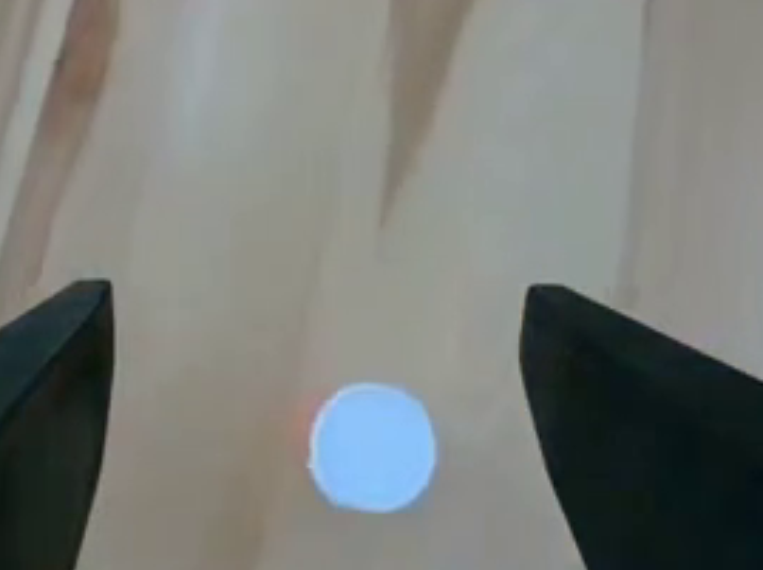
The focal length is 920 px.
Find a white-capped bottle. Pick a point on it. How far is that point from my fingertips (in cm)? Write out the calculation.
Where the fingertips would meet: at (337, 329), depth ≈ 11.0 cm
White-capped bottle: at (372, 446), depth ≈ 19.0 cm
Ahead = object depth - fingertip depth = 19.0 - 11.0 = 8.0 cm
Right of the fingertips ≈ 1.5 cm
Down from the fingertips ≈ 3.8 cm
Distance = sqrt(ahead^2 + right^2 + down^2) = sqrt(8.0^2 + 1.5^2 + 3.8^2) = 9.0 cm
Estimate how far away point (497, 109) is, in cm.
28.6
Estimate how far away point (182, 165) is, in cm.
27.2
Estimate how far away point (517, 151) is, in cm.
28.3
